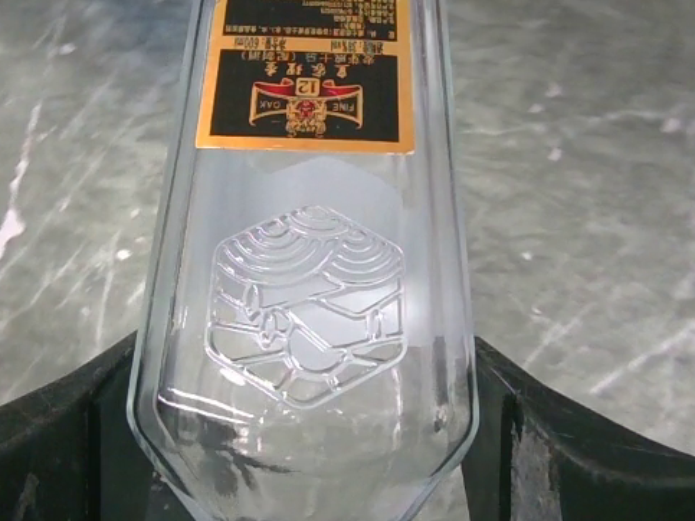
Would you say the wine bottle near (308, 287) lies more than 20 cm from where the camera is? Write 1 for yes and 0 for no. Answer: 0
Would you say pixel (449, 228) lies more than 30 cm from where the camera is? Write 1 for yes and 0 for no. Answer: 0
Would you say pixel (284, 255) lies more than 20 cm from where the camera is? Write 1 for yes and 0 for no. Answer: 0
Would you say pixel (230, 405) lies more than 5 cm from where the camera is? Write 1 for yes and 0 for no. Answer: 1
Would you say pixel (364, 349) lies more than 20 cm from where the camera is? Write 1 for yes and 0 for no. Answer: 0
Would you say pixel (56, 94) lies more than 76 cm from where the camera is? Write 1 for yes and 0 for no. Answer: 0
